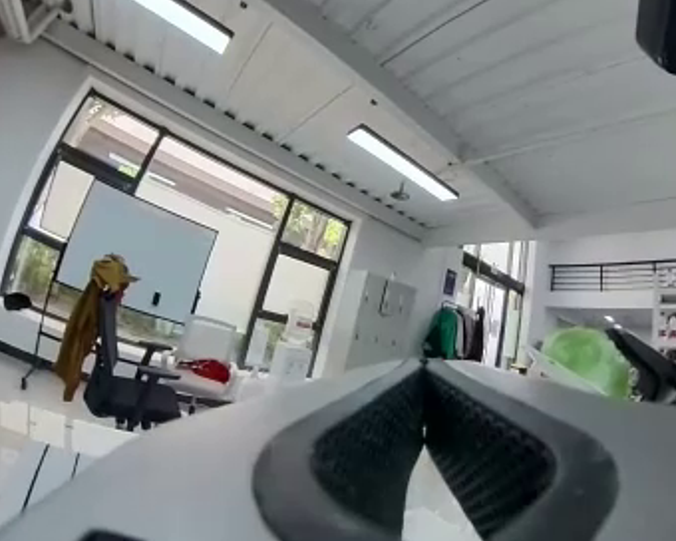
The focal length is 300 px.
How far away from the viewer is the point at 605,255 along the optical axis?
5.169m

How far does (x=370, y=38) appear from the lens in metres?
1.520

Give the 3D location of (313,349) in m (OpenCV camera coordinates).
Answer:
(-0.346, 1.052, 4.120)

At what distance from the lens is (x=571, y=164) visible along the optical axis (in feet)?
6.432

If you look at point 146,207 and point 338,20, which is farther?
point 146,207

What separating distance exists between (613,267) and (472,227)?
4610 millimetres

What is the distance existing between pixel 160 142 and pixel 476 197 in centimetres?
366.2

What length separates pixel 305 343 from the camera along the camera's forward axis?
3349 mm

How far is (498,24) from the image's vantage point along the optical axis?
1101mm

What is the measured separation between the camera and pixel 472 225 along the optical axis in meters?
3.894

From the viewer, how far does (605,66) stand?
3.314ft

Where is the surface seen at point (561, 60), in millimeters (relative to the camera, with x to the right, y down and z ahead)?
(1231, -1187, 1124)

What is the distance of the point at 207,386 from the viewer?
2.314 m

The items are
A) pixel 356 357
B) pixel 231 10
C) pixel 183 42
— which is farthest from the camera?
pixel 356 357

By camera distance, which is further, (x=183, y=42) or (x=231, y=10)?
(x=183, y=42)

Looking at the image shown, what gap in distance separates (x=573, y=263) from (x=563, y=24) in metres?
6.361

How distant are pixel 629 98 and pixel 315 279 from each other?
3.841 meters

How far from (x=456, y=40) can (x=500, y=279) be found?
213.91 inches

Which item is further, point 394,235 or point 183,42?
point 394,235

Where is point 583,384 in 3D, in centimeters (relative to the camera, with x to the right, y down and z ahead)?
(20.3, 11.0, 20.2)

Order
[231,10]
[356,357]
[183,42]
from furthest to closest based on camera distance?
[356,357], [183,42], [231,10]

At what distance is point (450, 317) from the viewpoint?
4.412m

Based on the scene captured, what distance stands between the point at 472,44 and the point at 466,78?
11.07 inches
